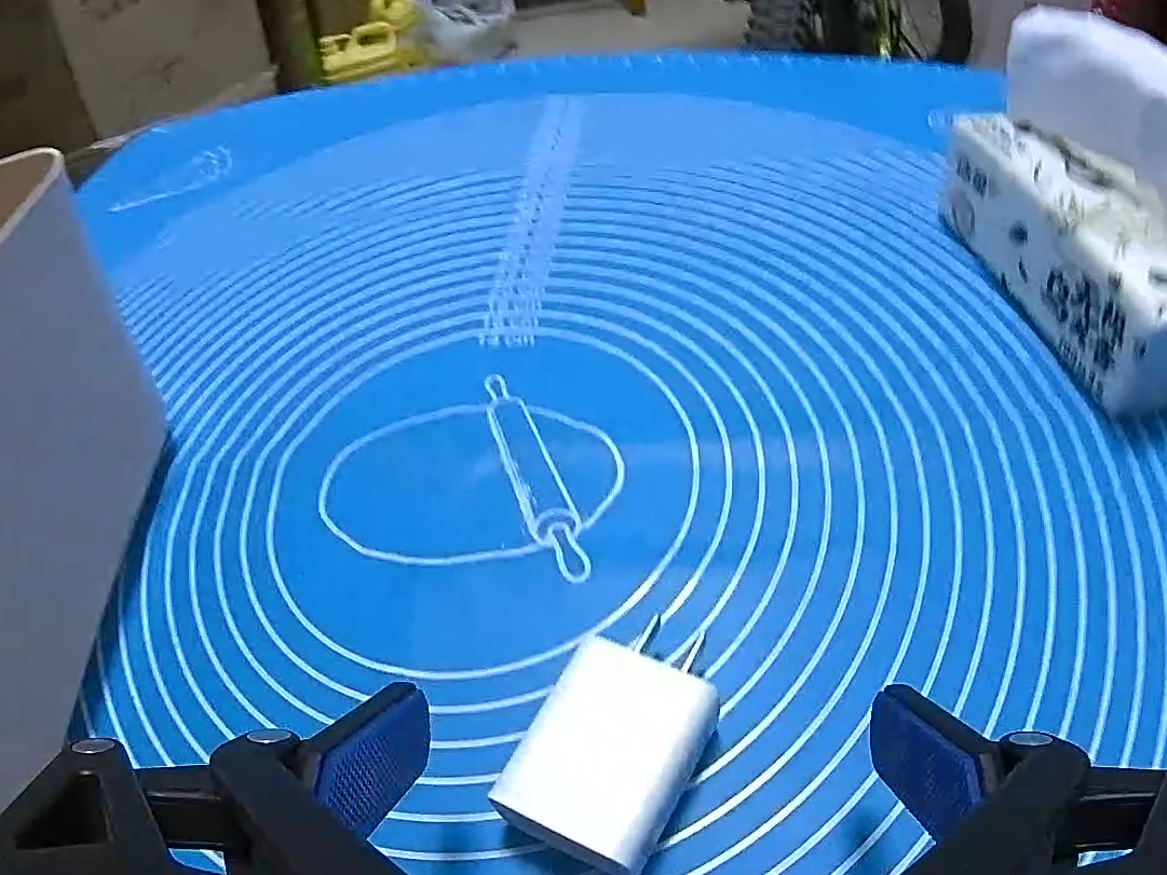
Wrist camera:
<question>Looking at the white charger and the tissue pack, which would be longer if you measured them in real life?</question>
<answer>The tissue pack.</answer>
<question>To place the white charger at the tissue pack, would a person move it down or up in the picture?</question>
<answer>Up.</answer>
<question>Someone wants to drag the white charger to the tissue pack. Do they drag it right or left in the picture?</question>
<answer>Right.</answer>
